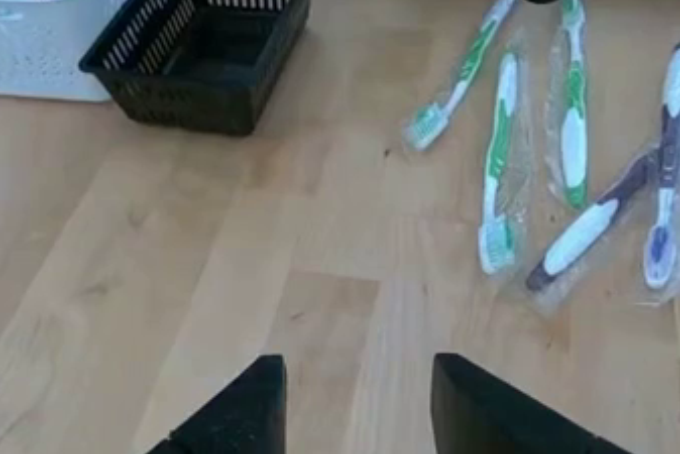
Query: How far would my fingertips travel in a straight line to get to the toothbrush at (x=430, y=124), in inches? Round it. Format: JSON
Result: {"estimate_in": 12}
